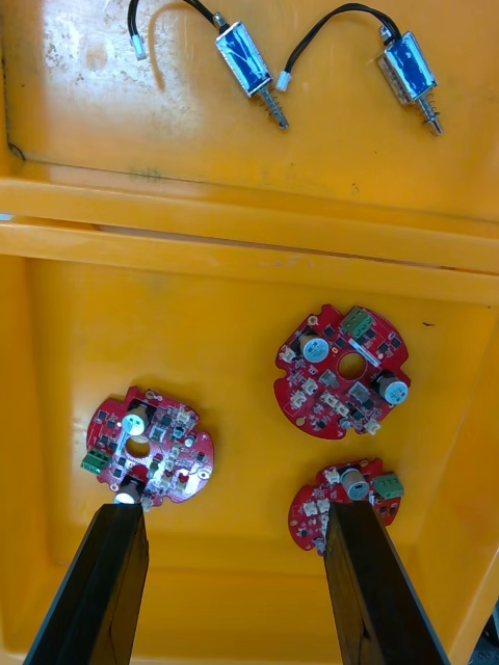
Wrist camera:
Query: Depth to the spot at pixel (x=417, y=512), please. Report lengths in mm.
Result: ~328 mm
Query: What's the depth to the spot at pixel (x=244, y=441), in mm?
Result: ~296 mm
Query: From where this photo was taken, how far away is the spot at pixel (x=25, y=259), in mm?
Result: ~244 mm
